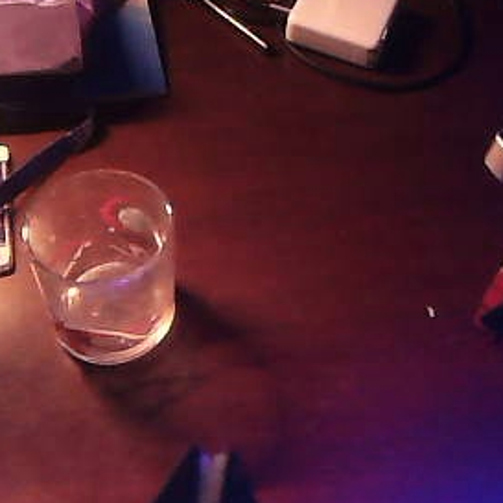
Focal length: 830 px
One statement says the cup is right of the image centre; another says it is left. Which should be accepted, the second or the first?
the second
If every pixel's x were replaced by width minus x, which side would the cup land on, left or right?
right
